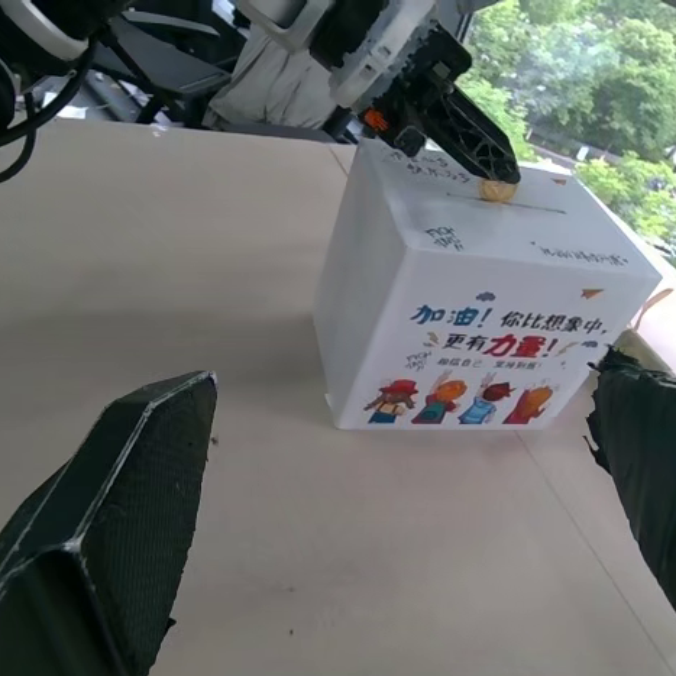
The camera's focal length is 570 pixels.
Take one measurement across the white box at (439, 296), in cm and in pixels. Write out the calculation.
Real size ≈ 22.8 cm
Edges: (322, 279), (625, 325)
Size in pixels = √((625 - 322)² + (325 - 279)²) = 306 px
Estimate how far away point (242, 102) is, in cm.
107.7
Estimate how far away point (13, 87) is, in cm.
27.3
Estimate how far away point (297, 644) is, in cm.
27.4
